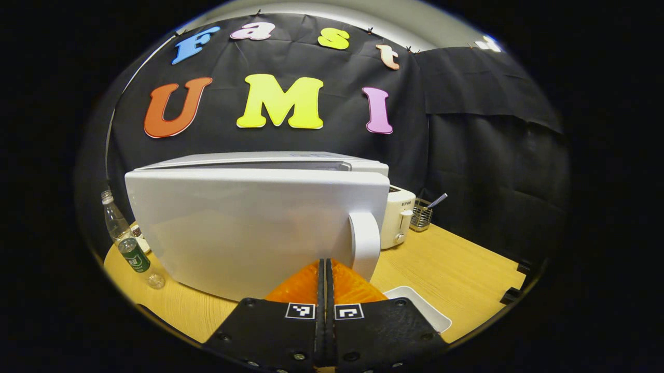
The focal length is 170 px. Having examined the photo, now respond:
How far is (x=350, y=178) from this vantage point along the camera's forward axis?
12.8 cm

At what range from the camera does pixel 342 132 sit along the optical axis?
2.176 feet

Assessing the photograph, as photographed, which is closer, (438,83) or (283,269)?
(283,269)

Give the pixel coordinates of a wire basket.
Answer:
(421, 214)

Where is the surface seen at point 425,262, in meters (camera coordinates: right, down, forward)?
(0.225, 0.200, 0.312)

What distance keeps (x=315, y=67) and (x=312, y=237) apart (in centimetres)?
79.6

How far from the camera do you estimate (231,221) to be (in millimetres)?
114

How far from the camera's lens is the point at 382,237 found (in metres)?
0.356

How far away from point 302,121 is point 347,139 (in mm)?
210

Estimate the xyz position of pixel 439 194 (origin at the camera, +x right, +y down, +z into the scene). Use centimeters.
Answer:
(64.8, 3.4, 84.0)

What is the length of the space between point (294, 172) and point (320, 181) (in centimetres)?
2.1

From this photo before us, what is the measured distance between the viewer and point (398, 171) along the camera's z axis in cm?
83.0

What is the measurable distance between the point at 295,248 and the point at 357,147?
64.7cm

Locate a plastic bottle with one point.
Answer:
(127, 241)

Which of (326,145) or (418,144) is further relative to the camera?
(418,144)

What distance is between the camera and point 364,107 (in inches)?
26.69

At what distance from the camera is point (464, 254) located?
0.315 m

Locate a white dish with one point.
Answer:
(420, 305)

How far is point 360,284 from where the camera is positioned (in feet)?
0.304

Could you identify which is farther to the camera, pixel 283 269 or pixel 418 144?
pixel 418 144

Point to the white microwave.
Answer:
(270,158)

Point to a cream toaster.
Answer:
(397, 215)
